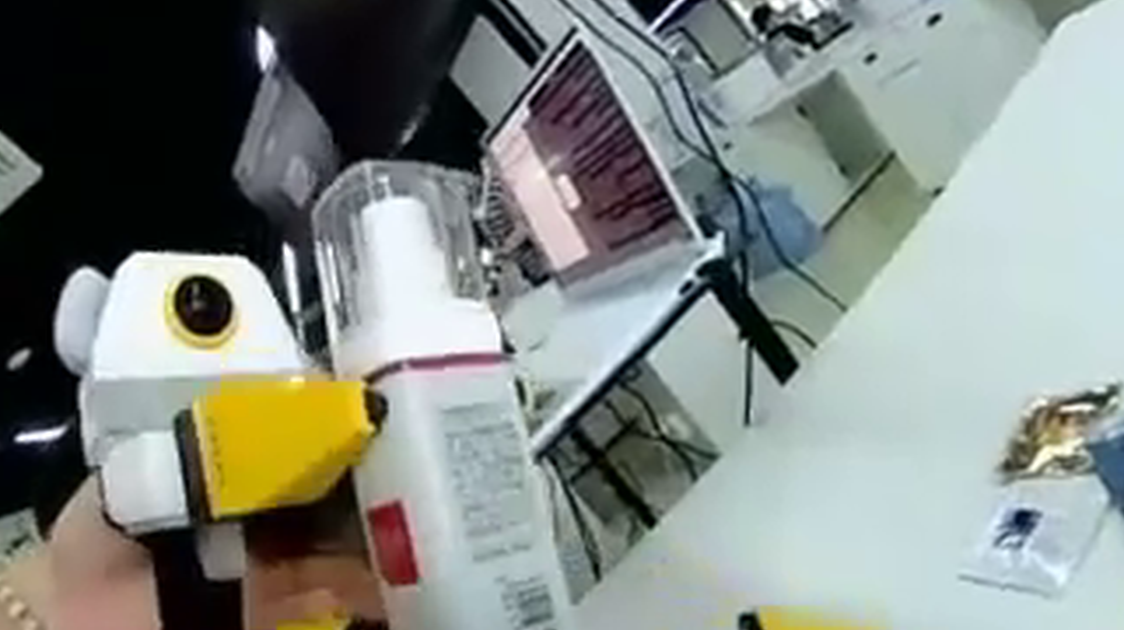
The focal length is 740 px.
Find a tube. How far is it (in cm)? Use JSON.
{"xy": [460, 533], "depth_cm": 11.7}
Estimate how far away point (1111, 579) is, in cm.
21.7
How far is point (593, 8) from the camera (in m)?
4.800
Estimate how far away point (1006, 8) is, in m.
2.204
